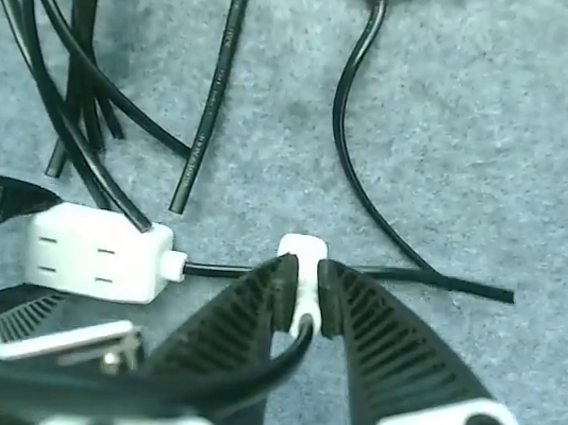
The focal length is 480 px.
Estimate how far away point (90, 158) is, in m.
0.176
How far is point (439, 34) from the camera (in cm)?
17.7
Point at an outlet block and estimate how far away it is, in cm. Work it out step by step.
Position in the image: (96, 252)
Endpoints: (95, 298), (113, 212)
Span in pixels = √((113 − 95)² + (298 − 212)²) = 88 px
Actual span ≈ 3.1 cm
Distance from the camera = focal length × actual span / span in pixels = 480 × 3.1 / 88 = 16.9 cm
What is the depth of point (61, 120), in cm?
17.3
